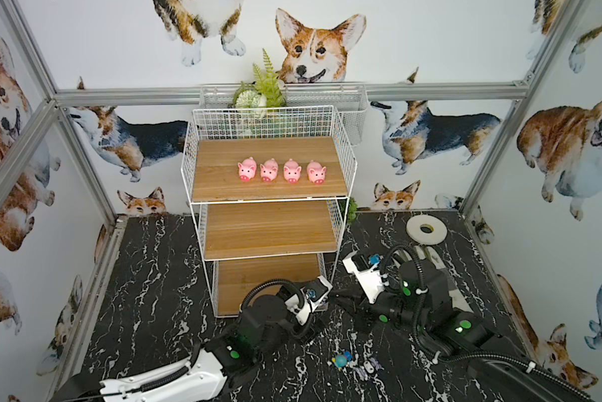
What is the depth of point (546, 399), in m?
0.466
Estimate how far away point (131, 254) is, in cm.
114.1
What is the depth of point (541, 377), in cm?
48.3
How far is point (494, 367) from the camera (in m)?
0.509
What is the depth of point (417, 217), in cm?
123.3
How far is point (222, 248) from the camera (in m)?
0.831
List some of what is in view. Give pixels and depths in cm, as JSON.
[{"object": "black purple kuromi figure", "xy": [370, 366], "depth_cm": 87.9}, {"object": "white tape roll", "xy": [422, 228], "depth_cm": 120.1}, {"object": "small potted green plant", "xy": [353, 203], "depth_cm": 106.3}, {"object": "teal small toy figure", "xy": [340, 361], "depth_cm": 89.4}]
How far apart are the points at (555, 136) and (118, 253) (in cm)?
121.4
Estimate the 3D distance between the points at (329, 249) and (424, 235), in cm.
49.2
